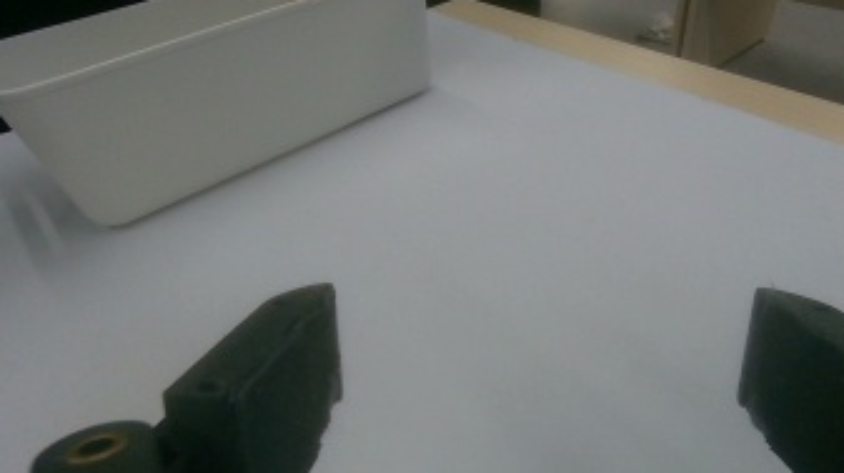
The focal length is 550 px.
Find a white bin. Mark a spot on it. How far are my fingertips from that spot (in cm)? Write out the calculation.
Where the fingertips would meet: at (533, 309), depth ≈ 11.2 cm
White bin: at (154, 96), depth ≈ 31.0 cm
Ahead = object depth - fingertip depth = 31.0 - 11.2 = 19.8 cm
Right of the fingertips ≈ -20.2 cm
Down from the fingertips ≈ -11.1 cm
Total distance = √(ahead² + right² + down²) = √(19.8² + (-20.2)² + (-11.1)²) = 30.4 cm
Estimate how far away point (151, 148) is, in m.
0.32
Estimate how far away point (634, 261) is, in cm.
28.3
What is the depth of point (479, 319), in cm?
26.4
